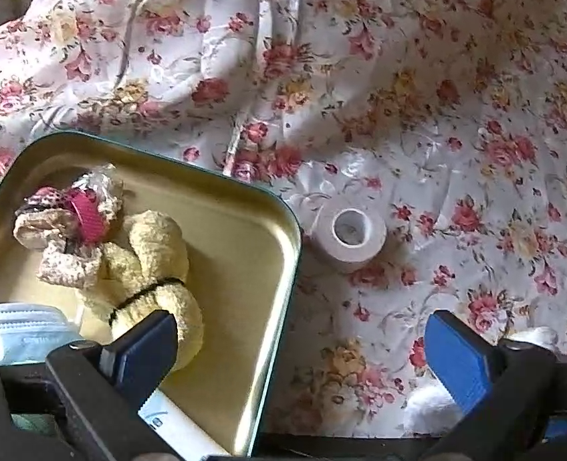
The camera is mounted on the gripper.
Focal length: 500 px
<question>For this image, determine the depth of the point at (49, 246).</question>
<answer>about 25.4cm</answer>
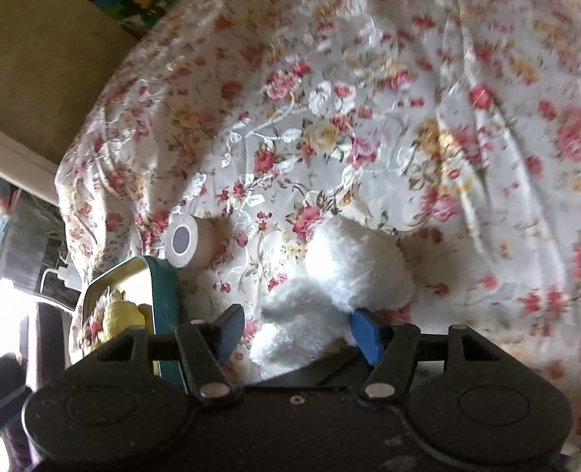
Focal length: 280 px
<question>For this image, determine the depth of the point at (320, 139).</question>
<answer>about 21.0cm</answer>
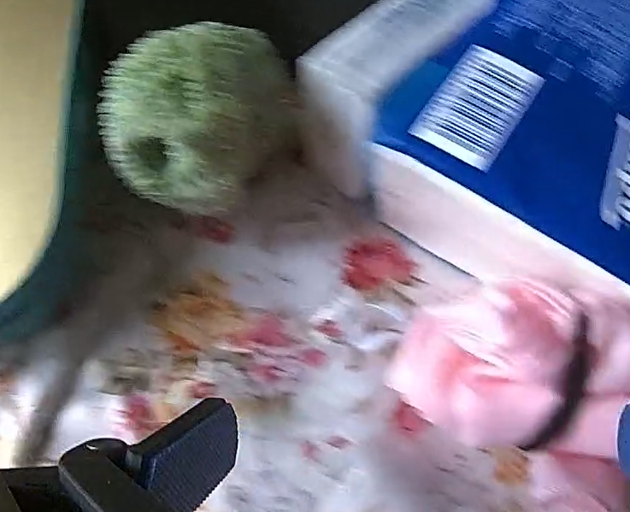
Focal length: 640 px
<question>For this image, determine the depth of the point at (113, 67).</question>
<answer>about 21.9cm</answer>
